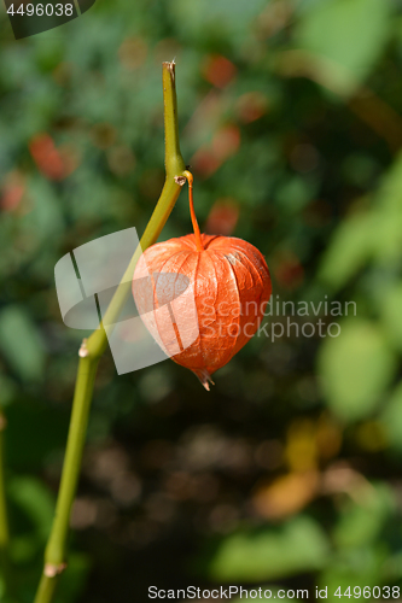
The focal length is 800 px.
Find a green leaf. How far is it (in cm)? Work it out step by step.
Location: (271, 552)
Endpoints: (209, 566), (326, 540)
Span in pixels = √((326 − 209)² + (566 − 540)²) = 120 px
Actual span ≈ 6.9 cm
Depth = focal length × actual span / span in pixels = 800 × 6.9 / 120 = 46.0 cm
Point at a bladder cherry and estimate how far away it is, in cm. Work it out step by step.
Location: (210, 290)
Endpoints: (186, 171), (208, 388)
Span in pixels = √((208 − 186)² + (388 − 171)²) = 218 px
Actual span ≈ 6.6 cm
Depth = focal length × actual span / span in pixels = 800 × 6.6 / 218 = 24.2 cm
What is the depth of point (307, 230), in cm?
55.4
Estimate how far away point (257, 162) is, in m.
0.508
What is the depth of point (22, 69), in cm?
44.1
